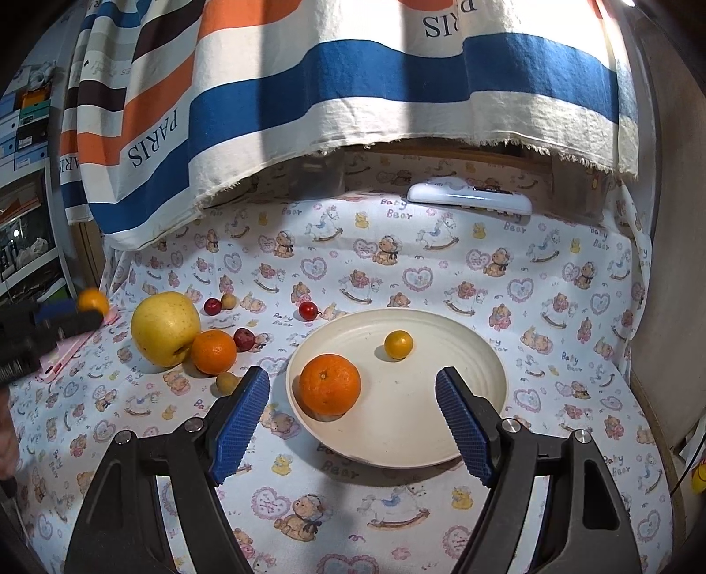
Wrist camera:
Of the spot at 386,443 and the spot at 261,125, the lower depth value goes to the spot at 386,443.
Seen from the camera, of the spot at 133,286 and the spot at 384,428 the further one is the spot at 133,286.
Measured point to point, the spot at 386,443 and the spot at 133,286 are 563 millimeters apart.
